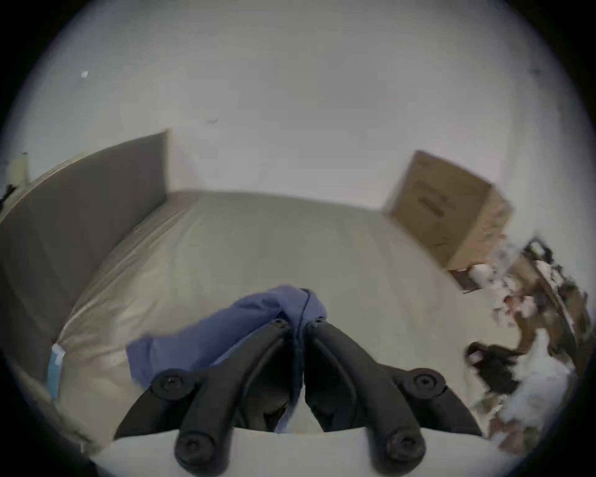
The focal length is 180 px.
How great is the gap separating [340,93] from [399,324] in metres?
1.032

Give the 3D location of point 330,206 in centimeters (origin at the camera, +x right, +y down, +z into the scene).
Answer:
(19.0, -19.0, 100.8)

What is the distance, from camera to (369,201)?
1089 mm

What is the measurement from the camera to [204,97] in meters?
0.618

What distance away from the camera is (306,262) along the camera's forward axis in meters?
0.581

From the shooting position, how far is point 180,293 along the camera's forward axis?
1.257 feet

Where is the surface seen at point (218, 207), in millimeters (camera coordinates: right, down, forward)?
(-385, -152, 784)

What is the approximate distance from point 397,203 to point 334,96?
0.819 metres

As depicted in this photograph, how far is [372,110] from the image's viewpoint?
74.5cm

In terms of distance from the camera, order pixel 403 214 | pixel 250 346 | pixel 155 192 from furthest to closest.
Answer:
pixel 403 214 → pixel 155 192 → pixel 250 346

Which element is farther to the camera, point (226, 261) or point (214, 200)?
point (214, 200)

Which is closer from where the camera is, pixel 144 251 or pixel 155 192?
pixel 144 251

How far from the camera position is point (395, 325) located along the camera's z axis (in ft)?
1.363

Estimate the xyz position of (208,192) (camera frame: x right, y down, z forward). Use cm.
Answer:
(-52.1, -27.2, 91.9)

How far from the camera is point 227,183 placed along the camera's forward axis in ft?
3.011

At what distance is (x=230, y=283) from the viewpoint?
452 millimetres

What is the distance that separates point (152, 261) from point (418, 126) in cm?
148.9

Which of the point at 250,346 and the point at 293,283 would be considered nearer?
the point at 250,346

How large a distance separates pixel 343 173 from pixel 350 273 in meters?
0.641

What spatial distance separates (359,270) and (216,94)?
104.2 cm

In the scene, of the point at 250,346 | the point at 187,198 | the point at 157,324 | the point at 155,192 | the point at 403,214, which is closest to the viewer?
the point at 250,346

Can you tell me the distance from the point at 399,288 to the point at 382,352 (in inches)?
10.53

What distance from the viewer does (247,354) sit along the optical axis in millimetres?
65
